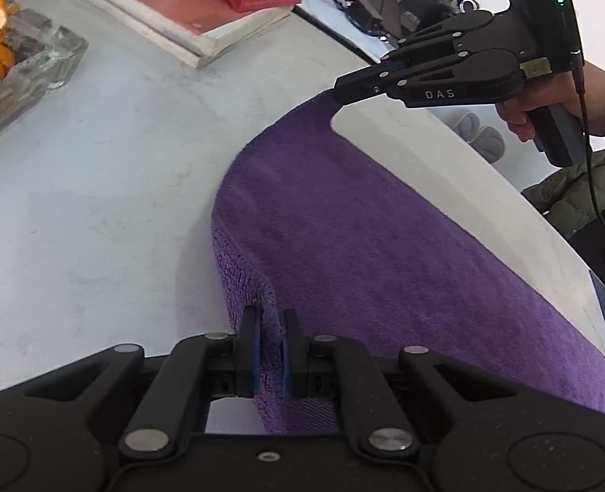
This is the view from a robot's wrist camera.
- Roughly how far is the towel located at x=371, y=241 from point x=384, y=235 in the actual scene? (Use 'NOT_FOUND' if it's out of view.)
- 2.0 centimetres
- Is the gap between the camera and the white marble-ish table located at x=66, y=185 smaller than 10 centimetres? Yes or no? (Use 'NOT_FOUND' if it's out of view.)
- No
